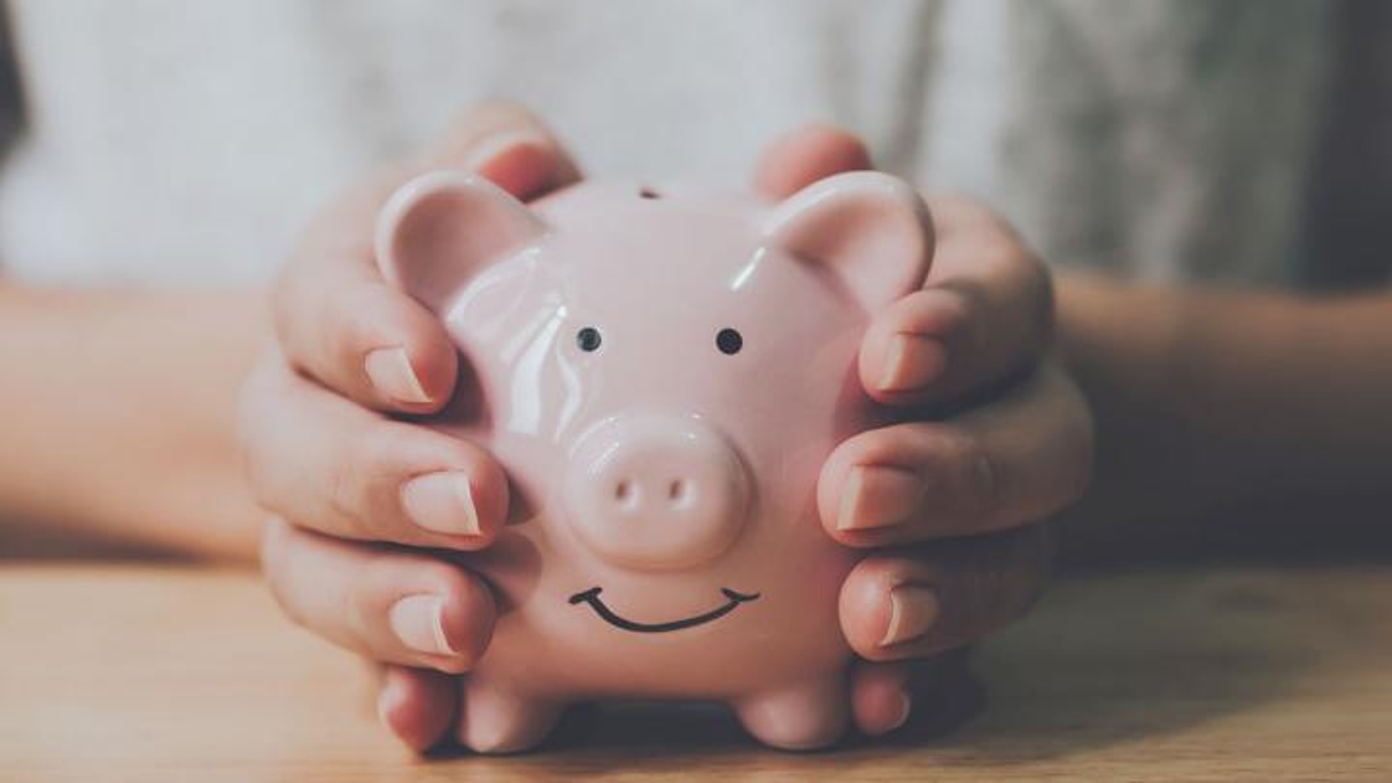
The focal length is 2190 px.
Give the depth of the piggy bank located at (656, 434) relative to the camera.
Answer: About 33 cm.
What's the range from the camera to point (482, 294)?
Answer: About 34 cm.
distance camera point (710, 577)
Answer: About 33 cm.
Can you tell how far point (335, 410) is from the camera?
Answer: About 36 cm.
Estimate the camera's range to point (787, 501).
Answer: About 33 cm.
